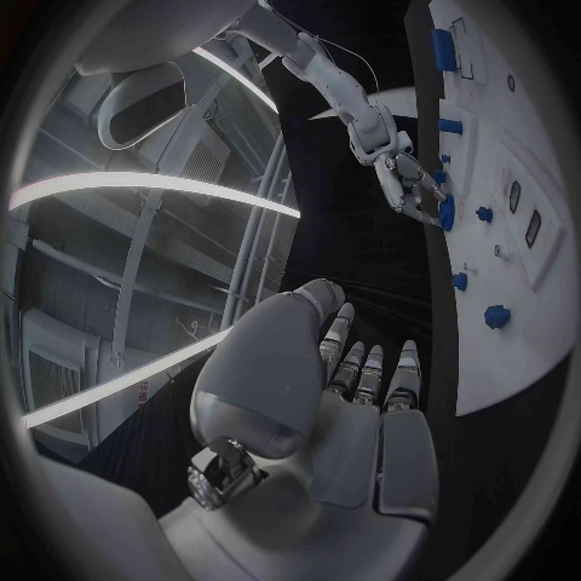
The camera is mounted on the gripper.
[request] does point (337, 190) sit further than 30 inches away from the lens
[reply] yes
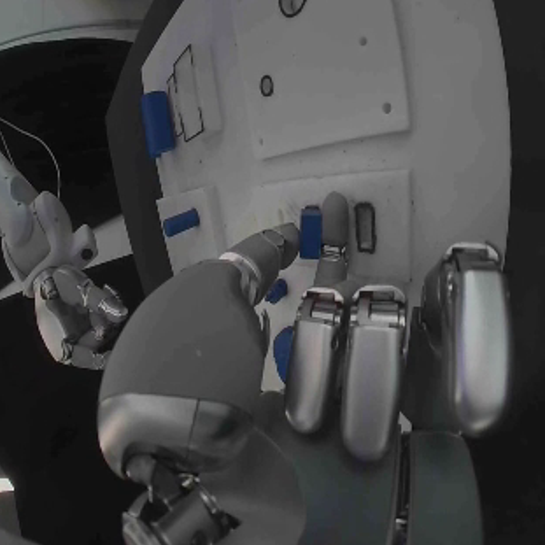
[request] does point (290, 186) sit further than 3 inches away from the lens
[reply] yes
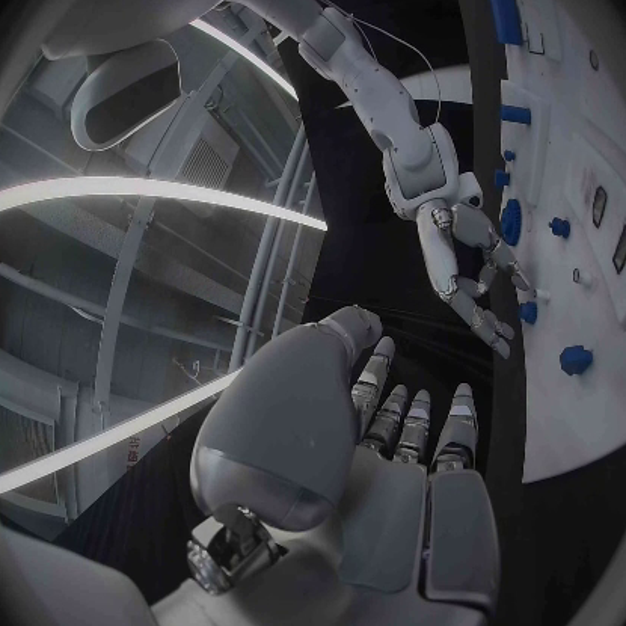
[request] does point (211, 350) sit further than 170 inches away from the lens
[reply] no
